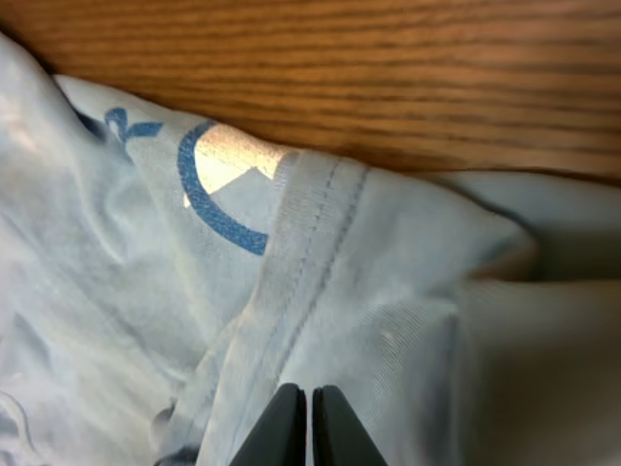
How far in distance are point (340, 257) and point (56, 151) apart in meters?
0.147

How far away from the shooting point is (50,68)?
210 millimetres

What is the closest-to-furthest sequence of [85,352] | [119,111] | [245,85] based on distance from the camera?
1. [245,85]
2. [119,111]
3. [85,352]

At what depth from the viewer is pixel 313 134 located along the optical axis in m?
0.143

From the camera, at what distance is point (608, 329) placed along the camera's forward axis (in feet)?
0.341

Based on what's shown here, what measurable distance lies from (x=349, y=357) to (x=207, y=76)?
4.15 inches

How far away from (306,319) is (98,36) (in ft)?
0.474

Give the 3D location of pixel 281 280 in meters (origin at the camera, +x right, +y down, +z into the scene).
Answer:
(-0.009, 0.014, 0.141)

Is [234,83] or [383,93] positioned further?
[234,83]

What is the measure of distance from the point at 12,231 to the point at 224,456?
14.6cm

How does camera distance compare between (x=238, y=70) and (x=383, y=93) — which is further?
(x=238, y=70)

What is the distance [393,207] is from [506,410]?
0.189 feet

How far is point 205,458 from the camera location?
0.533ft

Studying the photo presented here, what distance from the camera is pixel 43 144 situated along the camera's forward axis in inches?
8.21

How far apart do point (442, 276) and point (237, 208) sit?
0.069 m

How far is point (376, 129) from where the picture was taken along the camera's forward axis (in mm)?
132

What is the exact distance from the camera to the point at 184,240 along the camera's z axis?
0.548 ft

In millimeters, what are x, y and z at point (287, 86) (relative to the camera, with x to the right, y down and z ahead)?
(-7, -45, 145)

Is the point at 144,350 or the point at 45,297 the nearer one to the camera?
the point at 144,350

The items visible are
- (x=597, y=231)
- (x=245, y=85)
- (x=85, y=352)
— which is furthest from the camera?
(x=85, y=352)

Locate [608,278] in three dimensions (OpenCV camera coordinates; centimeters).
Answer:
(6.9, 1.1, 10.7)

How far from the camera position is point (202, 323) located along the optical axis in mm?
170

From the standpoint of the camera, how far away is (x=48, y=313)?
213 mm
